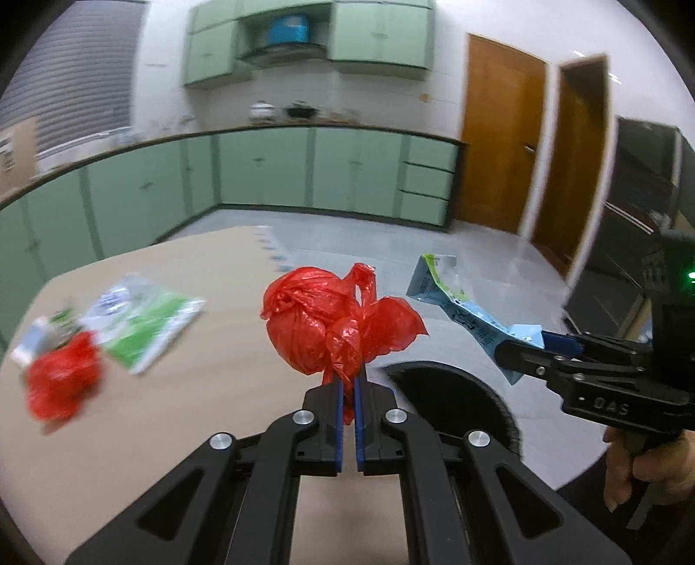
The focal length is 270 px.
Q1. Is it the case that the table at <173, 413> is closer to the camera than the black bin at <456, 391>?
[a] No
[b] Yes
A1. [b]

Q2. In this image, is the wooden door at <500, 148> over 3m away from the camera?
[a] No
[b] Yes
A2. [a]

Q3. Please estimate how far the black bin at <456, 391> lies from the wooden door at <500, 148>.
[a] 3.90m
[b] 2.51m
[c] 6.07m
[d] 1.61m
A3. [b]

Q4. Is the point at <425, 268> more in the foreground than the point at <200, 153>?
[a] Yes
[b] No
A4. [a]

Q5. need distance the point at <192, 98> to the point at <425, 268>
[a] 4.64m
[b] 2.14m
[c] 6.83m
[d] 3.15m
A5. [d]

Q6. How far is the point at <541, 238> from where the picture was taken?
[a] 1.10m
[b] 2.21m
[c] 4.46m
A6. [b]

